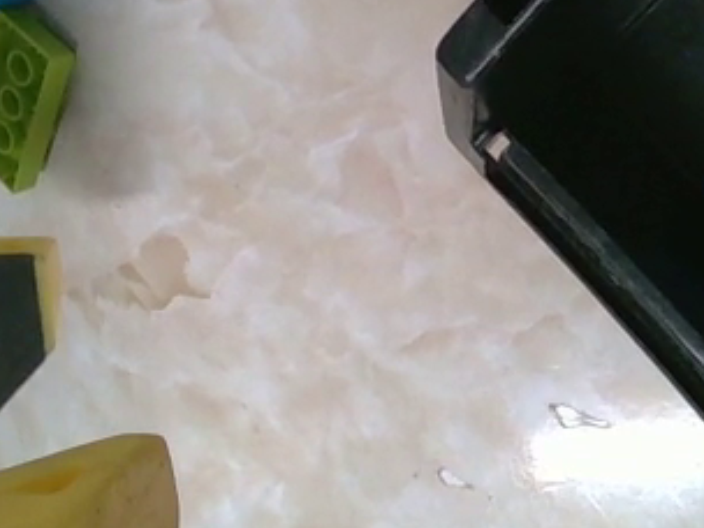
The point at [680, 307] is 4.2 cm above the table.
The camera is 21.3 cm above the table.
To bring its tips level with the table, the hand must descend 14.3 cm.
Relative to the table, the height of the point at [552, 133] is 3.4 cm.
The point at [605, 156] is 2.3 cm above the table.
